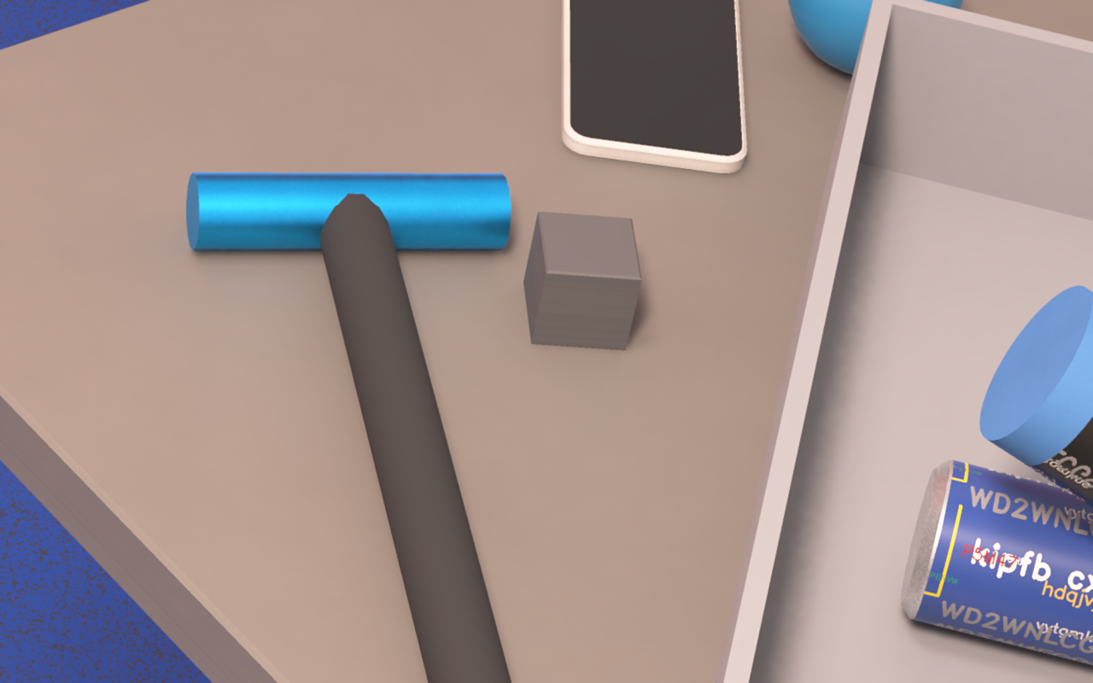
Prompt: How far from the camera would you say the hammer located at (387, 361) is, in m?
Response: In this image, the depth of the hammer located at (387, 361) is roughly 1.32 metres.

Prompt: Estimate the camera's range to the block located at (581, 281). Report lengths in m.
Response: In this image, the depth of the block located at (581, 281) is roughly 1.36 metres.

Prompt: Where along the depth axis is the spot at pixel (286, 52), counting from the camera, in m?
Response: The spot at pixel (286, 52) has a depth from the camera of 1.49 metres.

